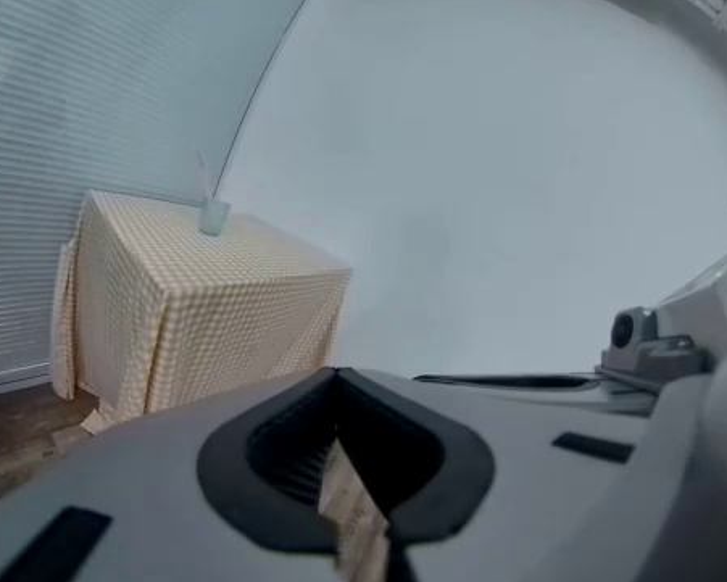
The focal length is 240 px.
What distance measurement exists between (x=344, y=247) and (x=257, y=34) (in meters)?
0.981

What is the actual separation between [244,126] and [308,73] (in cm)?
39.0

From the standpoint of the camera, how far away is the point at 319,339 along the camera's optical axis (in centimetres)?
108.2

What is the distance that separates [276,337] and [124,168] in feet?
2.464

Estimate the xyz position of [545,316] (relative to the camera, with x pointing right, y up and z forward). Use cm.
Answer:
(72.8, -12.2, 89.2)

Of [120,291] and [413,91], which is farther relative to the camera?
[413,91]

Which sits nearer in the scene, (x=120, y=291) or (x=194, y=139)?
(x=120, y=291)

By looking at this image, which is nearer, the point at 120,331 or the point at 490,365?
the point at 120,331

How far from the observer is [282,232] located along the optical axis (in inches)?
40.17

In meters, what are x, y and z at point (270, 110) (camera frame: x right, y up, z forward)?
(-0.419, 0.839, 0.884)

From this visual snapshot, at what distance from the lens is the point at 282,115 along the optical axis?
0.889 metres

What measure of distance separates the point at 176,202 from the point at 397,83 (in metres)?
1.009

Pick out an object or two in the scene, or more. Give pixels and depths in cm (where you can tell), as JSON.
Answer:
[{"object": "thin straw", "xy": [205, 176]}, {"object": "cup", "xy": [211, 216], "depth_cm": 54.6}]

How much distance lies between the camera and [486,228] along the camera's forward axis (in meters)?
0.860

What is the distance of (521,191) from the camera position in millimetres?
791

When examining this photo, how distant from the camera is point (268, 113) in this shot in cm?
89.0

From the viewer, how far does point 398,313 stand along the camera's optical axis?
3.381 feet

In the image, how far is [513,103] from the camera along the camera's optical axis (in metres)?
0.697
